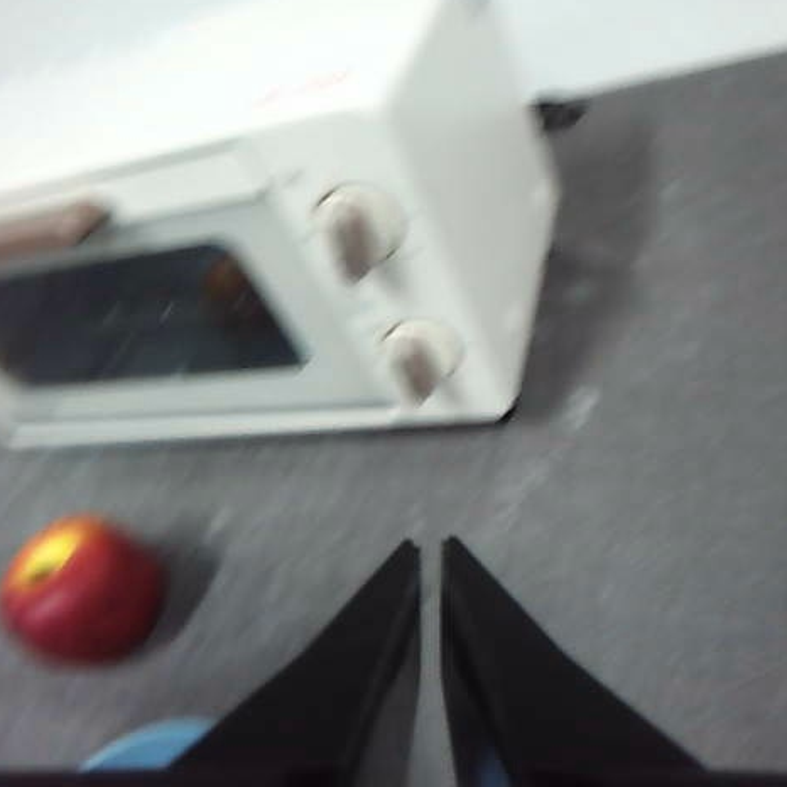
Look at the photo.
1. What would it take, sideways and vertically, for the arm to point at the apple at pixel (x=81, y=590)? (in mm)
162 millimeters to the left / 149 millimeters down
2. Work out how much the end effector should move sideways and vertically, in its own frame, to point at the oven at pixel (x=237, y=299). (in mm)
95 millimeters to the left / 28 millimeters down
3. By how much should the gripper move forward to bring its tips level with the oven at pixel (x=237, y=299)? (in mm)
roughly 262 millimeters
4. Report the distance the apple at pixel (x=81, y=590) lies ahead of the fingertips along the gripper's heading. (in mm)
roughly 194 millimeters
